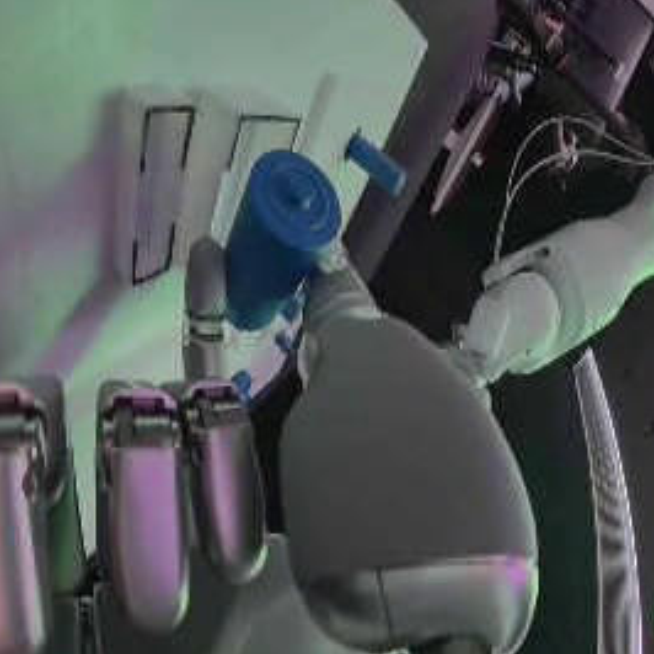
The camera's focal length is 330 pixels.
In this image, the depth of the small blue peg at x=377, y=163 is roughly 21.1 cm.
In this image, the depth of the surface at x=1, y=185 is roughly 5.5 cm.
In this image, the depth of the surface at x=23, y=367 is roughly 8.6 cm.
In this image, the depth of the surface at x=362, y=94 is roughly 20.6 cm.
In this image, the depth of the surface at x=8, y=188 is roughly 5.7 cm.
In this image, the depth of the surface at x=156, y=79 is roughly 8.3 cm.
